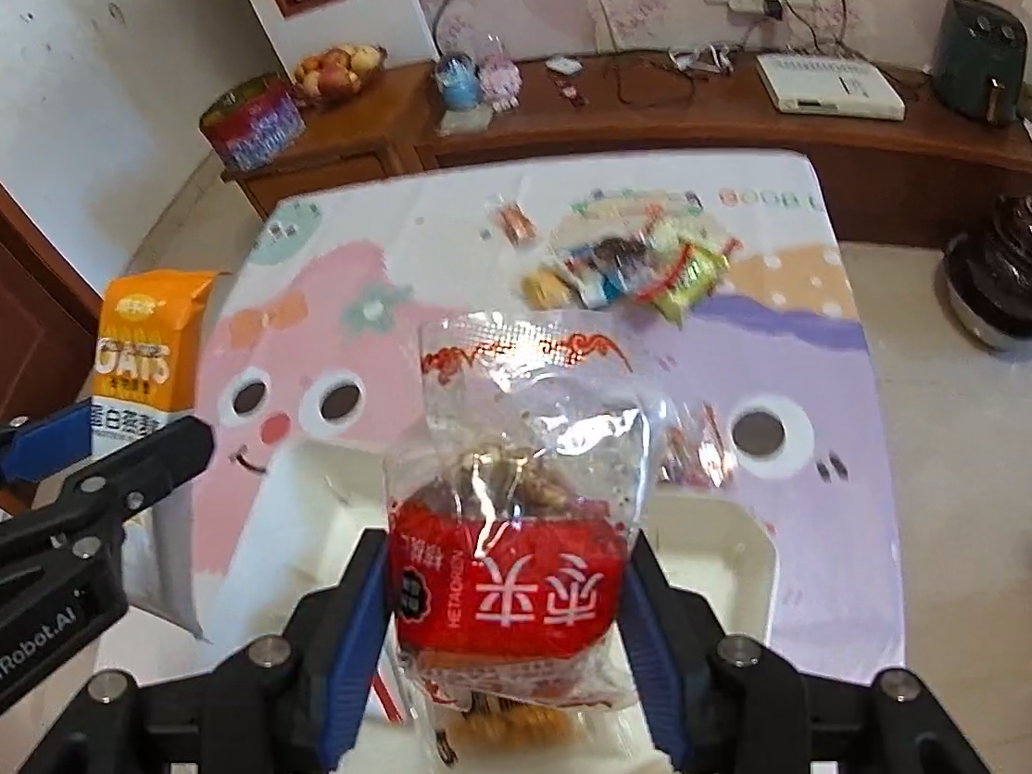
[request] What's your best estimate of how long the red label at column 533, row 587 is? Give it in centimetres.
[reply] Estimated 4.4 centimetres.
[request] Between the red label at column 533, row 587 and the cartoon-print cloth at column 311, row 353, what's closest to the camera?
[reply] It's the red label.
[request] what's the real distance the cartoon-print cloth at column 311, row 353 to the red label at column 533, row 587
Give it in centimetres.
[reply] About 47.6 centimetres, straight-line.
